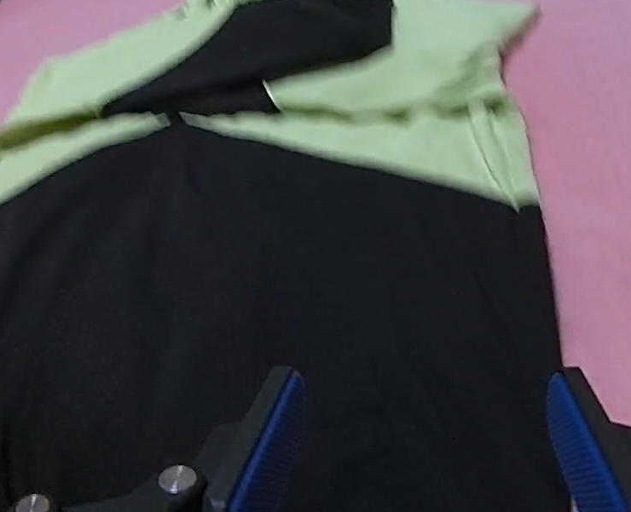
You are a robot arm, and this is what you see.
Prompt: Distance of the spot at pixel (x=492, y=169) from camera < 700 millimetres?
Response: Yes

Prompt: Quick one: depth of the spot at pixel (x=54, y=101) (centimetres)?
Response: Around 49.2 centimetres

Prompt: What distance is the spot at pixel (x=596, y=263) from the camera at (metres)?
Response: Around 0.220 metres

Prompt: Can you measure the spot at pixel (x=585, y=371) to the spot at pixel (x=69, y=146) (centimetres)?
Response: Around 42.6 centimetres

